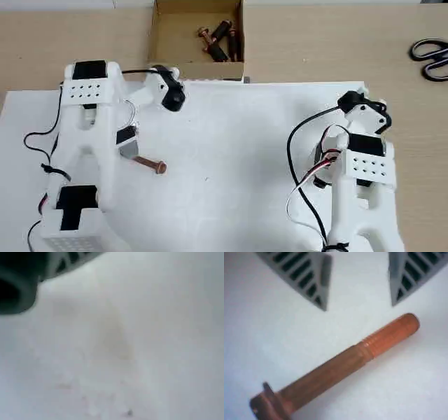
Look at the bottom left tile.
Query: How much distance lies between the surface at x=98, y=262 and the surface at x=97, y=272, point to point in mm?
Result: 6 millimeters
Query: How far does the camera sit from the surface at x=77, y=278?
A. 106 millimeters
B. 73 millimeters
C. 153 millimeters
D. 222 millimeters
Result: C
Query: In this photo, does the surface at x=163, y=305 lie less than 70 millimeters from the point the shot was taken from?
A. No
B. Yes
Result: A
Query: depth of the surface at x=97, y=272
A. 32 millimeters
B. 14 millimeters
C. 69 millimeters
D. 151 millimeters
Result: D
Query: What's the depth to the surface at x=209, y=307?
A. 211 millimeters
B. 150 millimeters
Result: B
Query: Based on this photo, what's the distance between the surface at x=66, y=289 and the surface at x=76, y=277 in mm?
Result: 11 millimeters
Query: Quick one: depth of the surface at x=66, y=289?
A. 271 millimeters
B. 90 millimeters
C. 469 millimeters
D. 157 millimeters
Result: D
